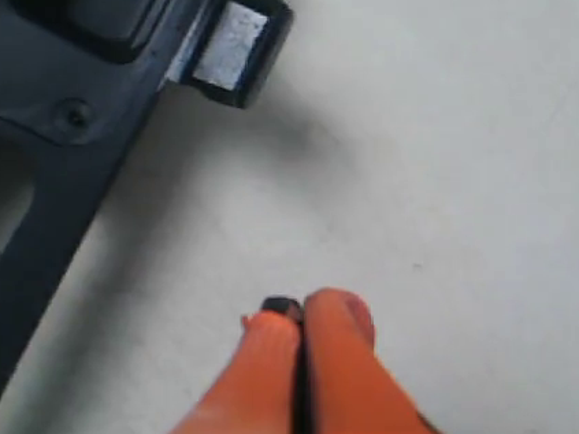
- Check whether the distance from the camera to the spot at pixel x=453, y=140 exceeds 30 centimetres. Return a boolean.
- false
- Please identify which of the spot at pixel x=553, y=299 and the spot at pixel x=32, y=123 is nearest the camera.
- Looks like the spot at pixel x=32, y=123.
- Distance between the spot at pixel x=80, y=143 and the spot at pixel x=534, y=47 please
In cm, please.
- Roughly 12.4 centimetres in a straight line.
